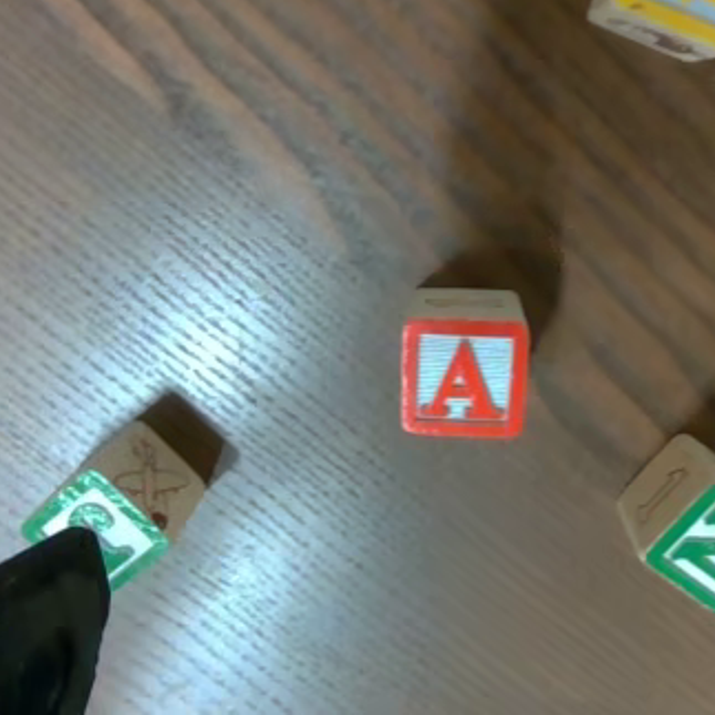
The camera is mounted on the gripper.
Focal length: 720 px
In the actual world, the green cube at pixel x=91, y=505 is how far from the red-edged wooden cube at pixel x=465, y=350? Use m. 0.106 m
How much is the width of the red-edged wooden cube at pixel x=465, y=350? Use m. 0.030 m
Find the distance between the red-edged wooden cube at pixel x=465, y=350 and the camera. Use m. 0.172 m
